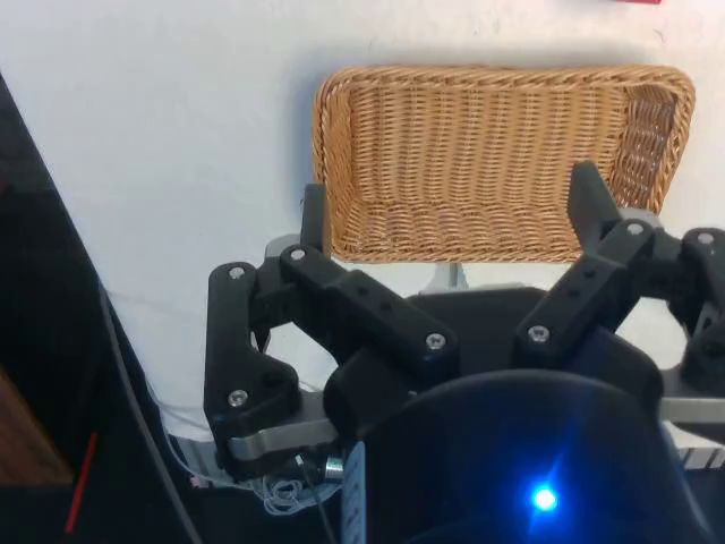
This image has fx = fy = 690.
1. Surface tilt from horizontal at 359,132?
About 3°
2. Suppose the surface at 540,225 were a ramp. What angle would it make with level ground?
About 68°
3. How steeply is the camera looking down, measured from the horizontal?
About 46°
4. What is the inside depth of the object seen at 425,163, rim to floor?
About 51 mm
